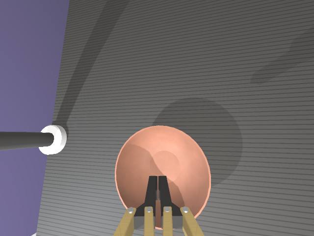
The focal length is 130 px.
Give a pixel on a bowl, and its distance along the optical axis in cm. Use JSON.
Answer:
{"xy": [160, 160], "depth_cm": 31.3}

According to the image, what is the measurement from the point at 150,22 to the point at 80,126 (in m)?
0.39

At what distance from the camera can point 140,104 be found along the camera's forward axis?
35.4cm

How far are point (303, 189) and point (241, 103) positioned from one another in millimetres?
204

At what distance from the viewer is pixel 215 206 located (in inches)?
10.85

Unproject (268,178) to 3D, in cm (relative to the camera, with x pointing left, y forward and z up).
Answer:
(-23.5, 26.2, -12.7)

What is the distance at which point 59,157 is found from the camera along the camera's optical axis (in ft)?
1.26

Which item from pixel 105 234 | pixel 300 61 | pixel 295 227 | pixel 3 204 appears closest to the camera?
pixel 295 227

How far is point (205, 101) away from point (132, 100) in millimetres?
200

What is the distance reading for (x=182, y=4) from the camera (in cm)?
37.5

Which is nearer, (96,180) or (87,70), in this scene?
(96,180)

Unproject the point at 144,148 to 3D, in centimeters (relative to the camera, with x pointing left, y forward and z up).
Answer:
(3.0, 31.4, -7.7)

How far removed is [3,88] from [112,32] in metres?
0.39

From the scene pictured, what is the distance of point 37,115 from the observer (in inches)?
19.19

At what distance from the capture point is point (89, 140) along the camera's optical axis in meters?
0.37

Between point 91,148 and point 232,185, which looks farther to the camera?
point 91,148

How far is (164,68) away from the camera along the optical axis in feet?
1.17

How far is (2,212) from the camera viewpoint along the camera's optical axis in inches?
15.31
